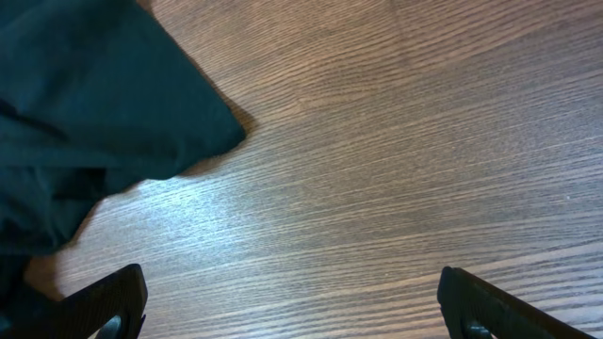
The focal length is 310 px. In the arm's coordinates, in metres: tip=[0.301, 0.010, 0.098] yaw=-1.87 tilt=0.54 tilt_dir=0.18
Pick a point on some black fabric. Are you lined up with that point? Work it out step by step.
Black fabric: pixel (116, 117)
Spot straight below the gripper: (344, 229)
Gap right in the picture ≈ -0.195 m
Gap up in the picture ≈ 0.084 m
Picture right, in the arm's axes = (cos(yaw), sin(yaw)) = (cos(-1.87), sin(-1.87)) = (-0.295, -0.956)
Picture up, in the arm's axes = (-sin(yaw), cos(yaw)) = (0.956, -0.295)
Move = gap right × picture right + gap up × picture up = -0.195 × (-0.295, -0.956) + 0.084 × (0.956, -0.295) = (0.138, 0.162) m
Target = tip + move = (0.301, 0.010) + (0.138, 0.162) = (0.439, 0.172) m
Length of the move = √(0.138² + 0.162²) = 0.213 m
Lined up (within 0.02 m)? 0.213 ≥ 0.02, so no
